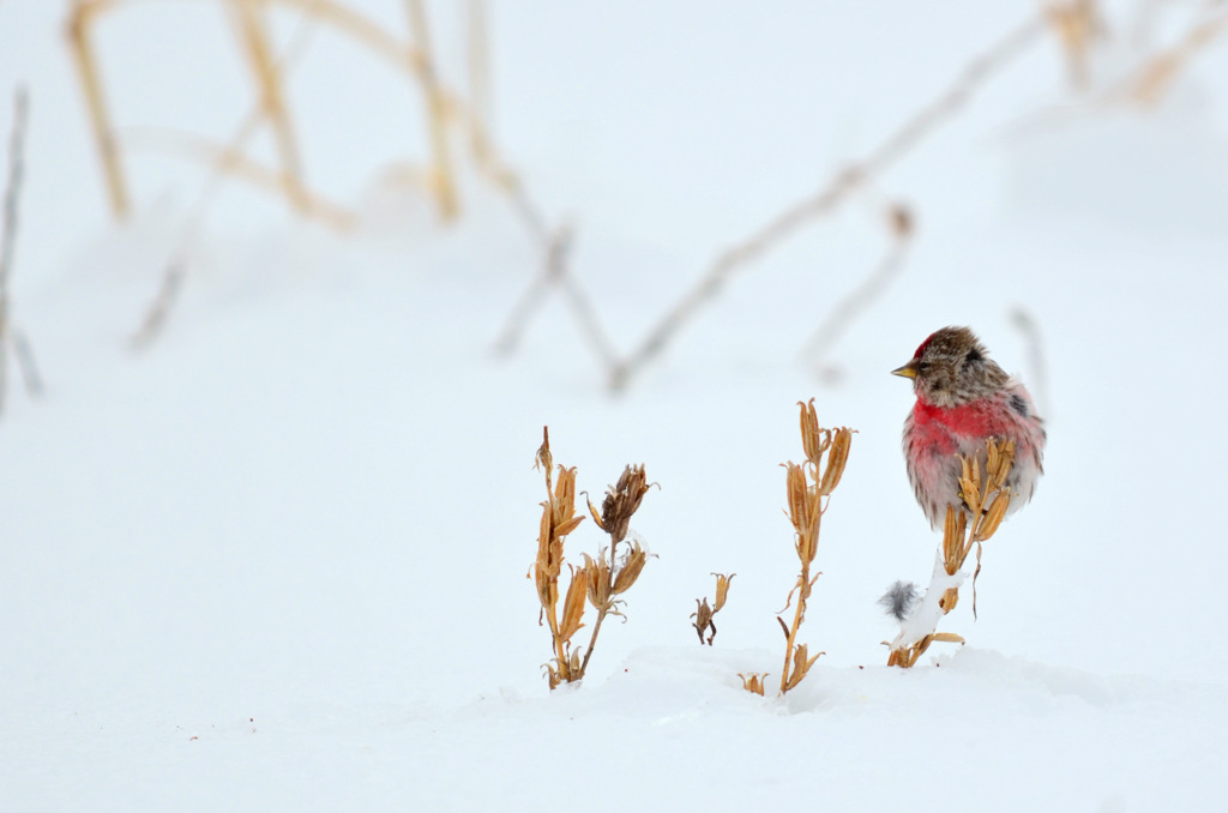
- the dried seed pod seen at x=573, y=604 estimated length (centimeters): 2.9
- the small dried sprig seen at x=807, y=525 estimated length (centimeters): 11.4
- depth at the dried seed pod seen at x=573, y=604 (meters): 0.539
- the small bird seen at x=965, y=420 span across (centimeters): 5.5
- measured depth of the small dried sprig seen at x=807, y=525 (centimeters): 53.5
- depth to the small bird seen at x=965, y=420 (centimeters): 56.5
